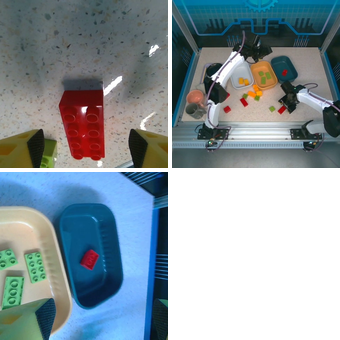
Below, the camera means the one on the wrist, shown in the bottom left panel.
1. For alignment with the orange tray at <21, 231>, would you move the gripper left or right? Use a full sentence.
To grasp the orange tray at <21, 231>, the jaws have to slide left.
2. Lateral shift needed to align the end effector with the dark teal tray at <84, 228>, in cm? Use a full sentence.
Lining my fingers up with the dark teal tray at <84, 228> takes a sideways move of 5.5 cm to the left.
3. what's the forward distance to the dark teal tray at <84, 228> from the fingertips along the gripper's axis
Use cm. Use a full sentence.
In the gripper's forward direction, the gap from the tips to the dark teal tray at <84, 228> measures 30.4 cm.
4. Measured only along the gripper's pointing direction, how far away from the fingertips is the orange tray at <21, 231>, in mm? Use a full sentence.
The axial distance from the jaws to the orange tray at <21, 231> is 199 mm.
